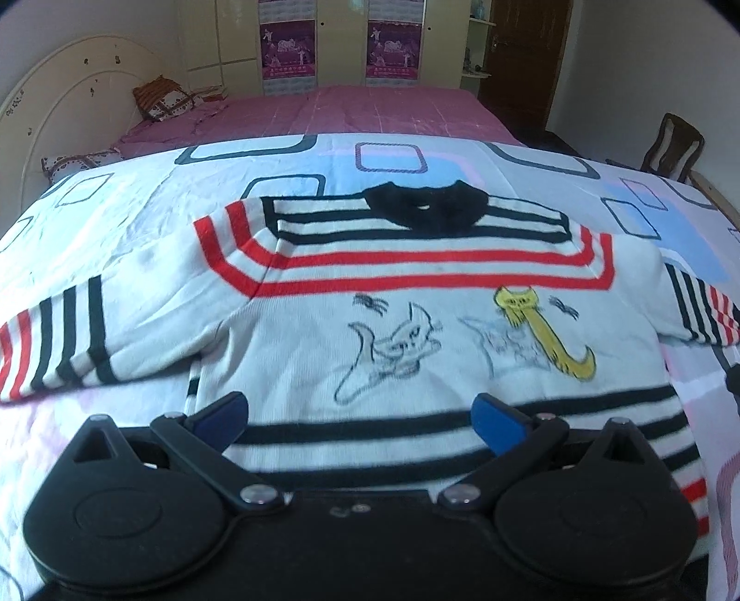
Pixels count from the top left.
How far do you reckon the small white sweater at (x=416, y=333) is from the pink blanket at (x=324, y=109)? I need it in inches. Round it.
57 in.
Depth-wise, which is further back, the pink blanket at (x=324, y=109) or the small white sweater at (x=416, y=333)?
The pink blanket.
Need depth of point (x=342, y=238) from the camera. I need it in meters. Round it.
0.35 m.
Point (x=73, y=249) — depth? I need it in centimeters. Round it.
34 cm.
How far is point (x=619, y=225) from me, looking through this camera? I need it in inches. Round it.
17 in.
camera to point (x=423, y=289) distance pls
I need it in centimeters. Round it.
31 cm.
